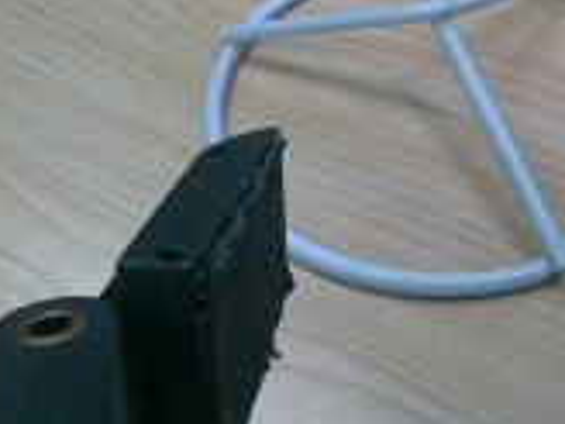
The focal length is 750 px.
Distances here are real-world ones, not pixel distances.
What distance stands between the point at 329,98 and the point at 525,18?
0.07 m

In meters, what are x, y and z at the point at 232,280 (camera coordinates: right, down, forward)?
(-0.005, 0.007, 0.079)

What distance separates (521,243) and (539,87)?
0.06m

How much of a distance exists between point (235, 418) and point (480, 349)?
9.6 cm

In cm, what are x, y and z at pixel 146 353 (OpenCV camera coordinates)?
(-1.2, 1.3, 7.5)

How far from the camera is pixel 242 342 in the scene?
85 millimetres

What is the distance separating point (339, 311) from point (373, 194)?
35mm

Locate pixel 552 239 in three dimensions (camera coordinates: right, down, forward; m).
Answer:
(0.063, 0.007, 0.169)

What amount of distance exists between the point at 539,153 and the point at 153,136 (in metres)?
0.11

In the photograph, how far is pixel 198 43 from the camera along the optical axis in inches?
9.49

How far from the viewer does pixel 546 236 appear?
0.555 feet

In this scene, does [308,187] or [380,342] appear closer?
[380,342]

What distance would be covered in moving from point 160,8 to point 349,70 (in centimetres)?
7.2

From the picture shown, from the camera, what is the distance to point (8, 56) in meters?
0.25

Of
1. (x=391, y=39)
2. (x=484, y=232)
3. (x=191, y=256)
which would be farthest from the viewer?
(x=391, y=39)

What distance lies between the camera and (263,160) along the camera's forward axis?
95 millimetres

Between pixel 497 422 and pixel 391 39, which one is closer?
pixel 497 422

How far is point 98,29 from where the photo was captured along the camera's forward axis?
0.824ft

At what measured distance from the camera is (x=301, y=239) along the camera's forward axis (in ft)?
0.61

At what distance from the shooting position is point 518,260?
0.577 feet

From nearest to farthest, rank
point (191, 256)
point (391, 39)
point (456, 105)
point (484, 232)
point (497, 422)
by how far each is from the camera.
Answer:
point (191, 256) < point (497, 422) < point (484, 232) < point (456, 105) < point (391, 39)

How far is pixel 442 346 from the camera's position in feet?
0.55

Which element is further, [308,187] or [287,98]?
[287,98]
